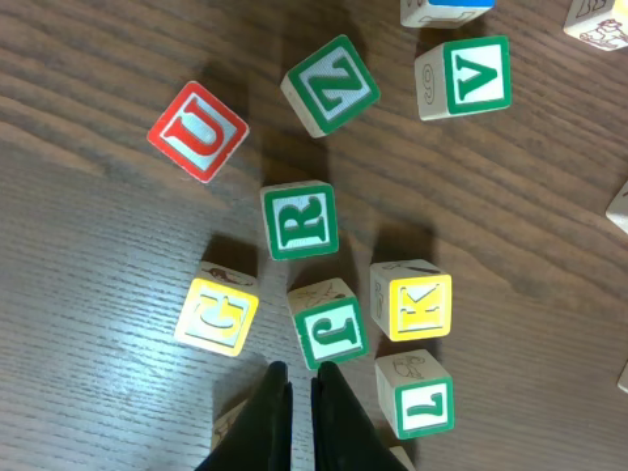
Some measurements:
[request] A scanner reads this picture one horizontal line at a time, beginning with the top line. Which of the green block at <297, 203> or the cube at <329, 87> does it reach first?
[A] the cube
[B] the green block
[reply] A
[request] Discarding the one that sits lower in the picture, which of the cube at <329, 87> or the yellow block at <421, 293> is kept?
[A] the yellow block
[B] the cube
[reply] B
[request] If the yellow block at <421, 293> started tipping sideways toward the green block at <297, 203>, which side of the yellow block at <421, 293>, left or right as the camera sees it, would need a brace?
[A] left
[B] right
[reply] A
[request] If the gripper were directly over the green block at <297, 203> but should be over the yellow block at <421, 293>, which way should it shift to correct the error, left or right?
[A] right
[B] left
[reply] A
